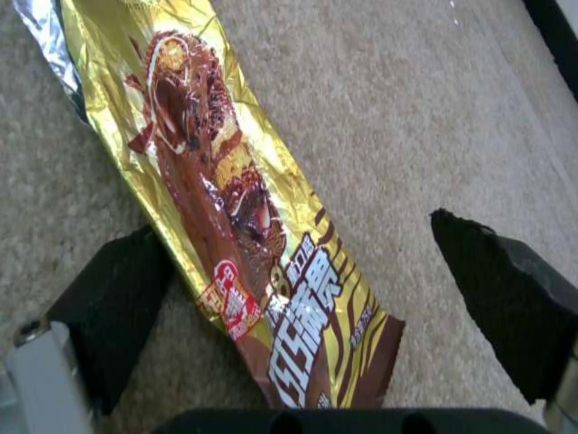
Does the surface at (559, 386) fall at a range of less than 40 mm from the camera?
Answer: No
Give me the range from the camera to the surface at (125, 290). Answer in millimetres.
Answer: 79 mm
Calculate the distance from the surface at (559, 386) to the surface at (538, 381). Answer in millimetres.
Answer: 5 mm
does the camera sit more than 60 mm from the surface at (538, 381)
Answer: Yes
